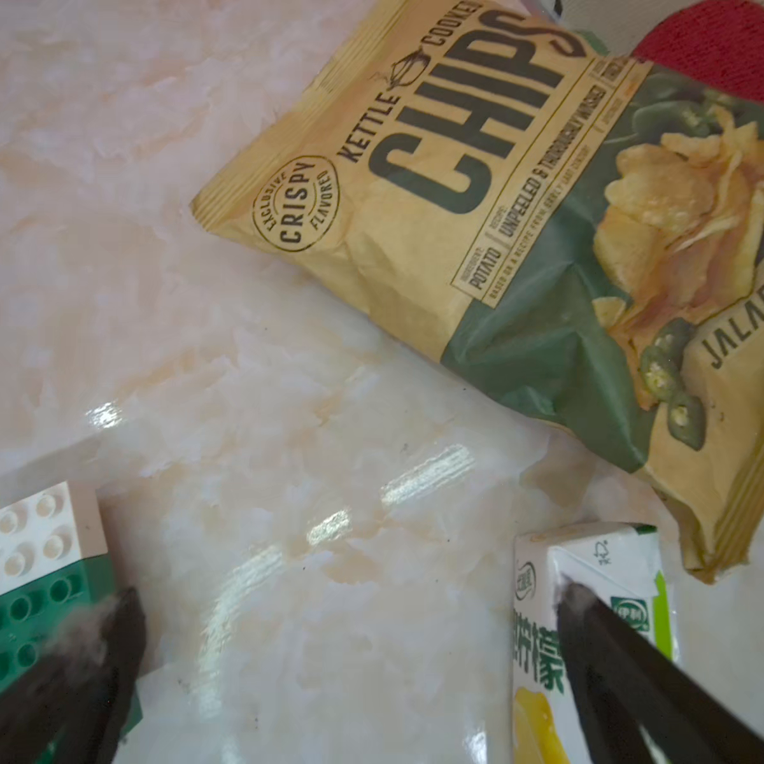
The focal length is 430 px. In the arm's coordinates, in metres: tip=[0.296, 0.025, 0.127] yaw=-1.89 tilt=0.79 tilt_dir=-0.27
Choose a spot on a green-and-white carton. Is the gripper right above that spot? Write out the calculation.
Green-and-white carton: at (539, 645)
Where the gripper would land: (353, 572)
Gap right in the picture ≈ 0.071 m
Gap up in the picture ≈ -0.021 m
Picture right, in the arm's axes = (cos(yaw), sin(yaw)) = (cos(-1.89), sin(-1.89)) = (-0.314, -0.949)
Picture up, in the arm's axes = (-sin(yaw), cos(yaw)) = (0.949, -0.314)
Move = gap right · picture right + gap up · picture up = 0.071 · (-0.314, -0.949) + (-0.021) · (0.949, -0.314) = (-0.042, -0.061) m
Goal = tip + move = (0.296, 0.025) + (-0.042, -0.061) = (0.254, -0.036) m
Distance to move = √((-0.042)² + (-0.061)²) = 0.074 m
Lined up (within 0.02 m)? 0.074 ≥ 0.02, so no
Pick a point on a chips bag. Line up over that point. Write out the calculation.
Chips bag: at (558, 232)
Where the gripper would land: (353, 572)
Gap right in the picture ≈ 0.081 m
Gap up in the picture ≈ 0.119 m
Picture right, in the arm's axes = (cos(yaw), sin(yaw)) = (cos(-1.89), sin(-1.89)) = (-0.314, -0.949)
Picture up, in the arm's axes = (-sin(yaw), cos(yaw)) = (0.949, -0.314)
Move = gap right · picture right + gap up · picture up = 0.081 · (-0.314, -0.949) + 0.119 · (0.949, -0.314) = (0.087, -0.114) m
Goal = tip + move = (0.296, 0.025) + (0.087, -0.114) = (0.383, -0.089) m
Distance to move = √(0.087² + (-0.114)²) = 0.143 m
Lined up before the move (within 0.02 m)? 0.143 ≥ 0.02, so no
